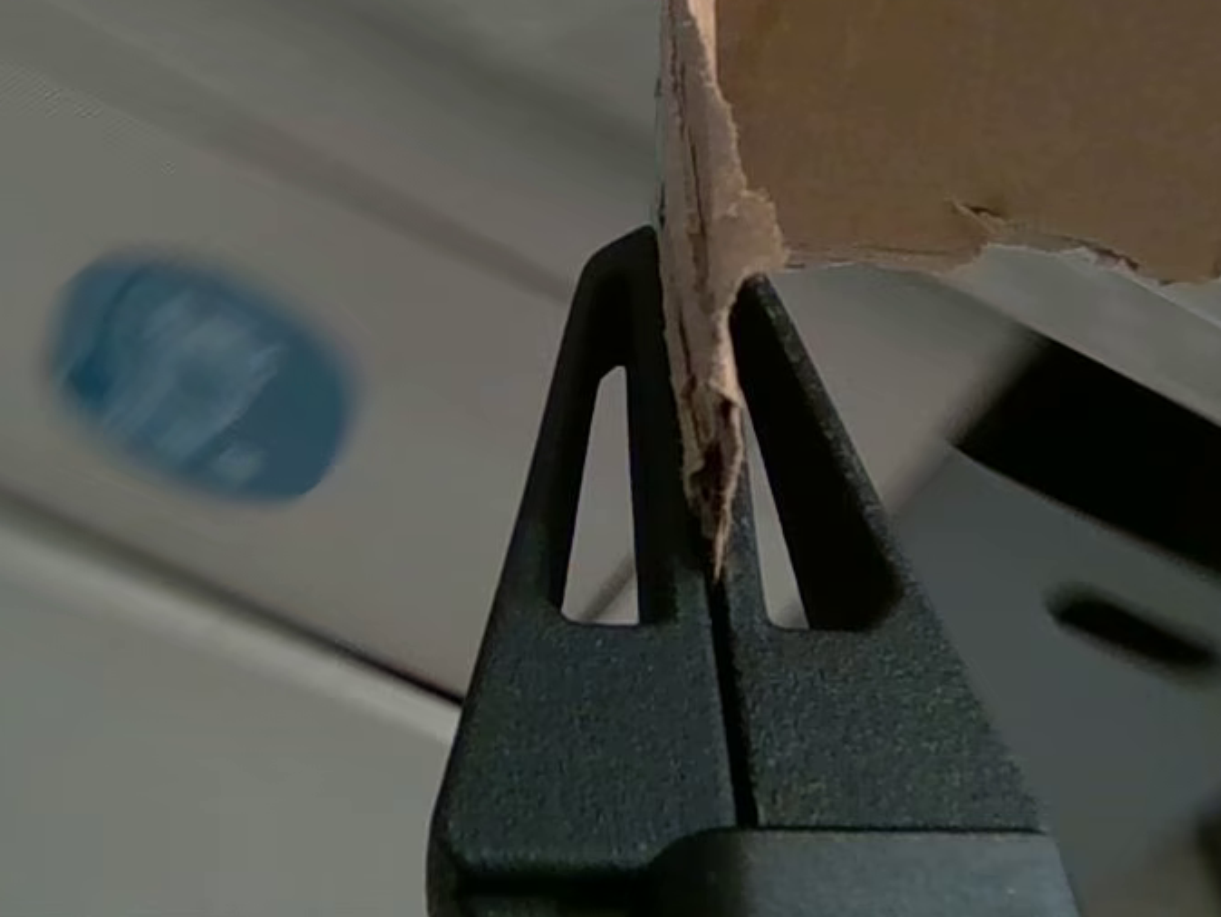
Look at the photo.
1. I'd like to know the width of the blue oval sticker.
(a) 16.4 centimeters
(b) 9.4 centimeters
(b) 9.4 centimeters
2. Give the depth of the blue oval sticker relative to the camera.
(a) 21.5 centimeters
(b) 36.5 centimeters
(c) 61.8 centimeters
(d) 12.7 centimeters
(b) 36.5 centimeters
